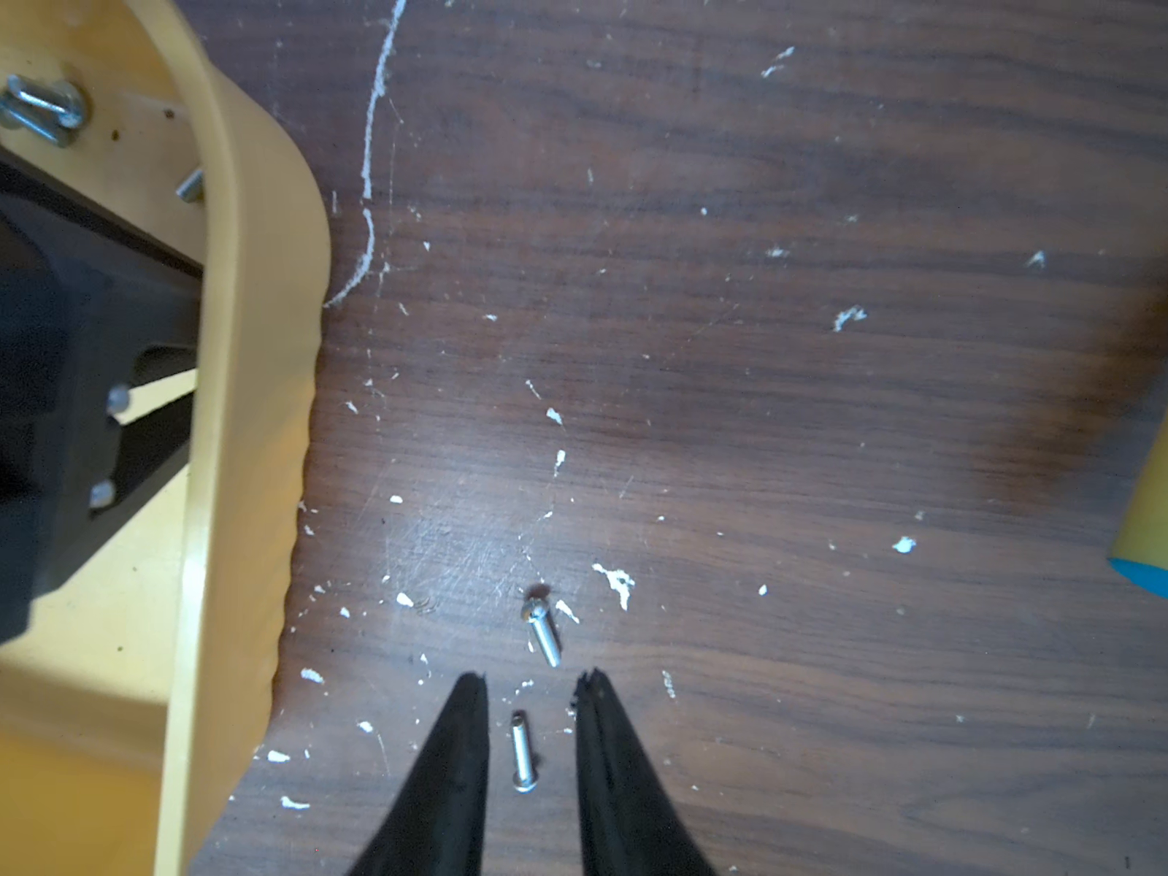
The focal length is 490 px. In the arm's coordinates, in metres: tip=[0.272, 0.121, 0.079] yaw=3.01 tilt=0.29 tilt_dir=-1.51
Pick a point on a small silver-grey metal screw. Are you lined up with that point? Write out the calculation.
Small silver-grey metal screw: at (535, 609)
Going straight down, the gripper lands at: (538, 549)
Gap right in the picture ≈ 0.000 m
Gap up in the picture ≈ -0.019 m
Picture right, in the arm's axes = (cos(yaw), sin(yaw)) = (cos(3.01), sin(3.01)) = (-0.991, 0.131)
Picture up, in the arm's axes = (-sin(yaw), cos(yaw)) = (-0.131, -0.991)
Move = gap right × picture right + gap up × picture up = 0.000 × (-0.991, 0.131) + (-0.019) × (-0.131, -0.991) = (0.002, 0.019) m
Goal = tip + move = (0.272, 0.121) + (0.002, 0.019) = (0.274, 0.140) m
Length of the move = √(0.002² + 0.019²) = 0.019 m
Lined up (within 0.02 m)? 0.019 < 0.02, so yes
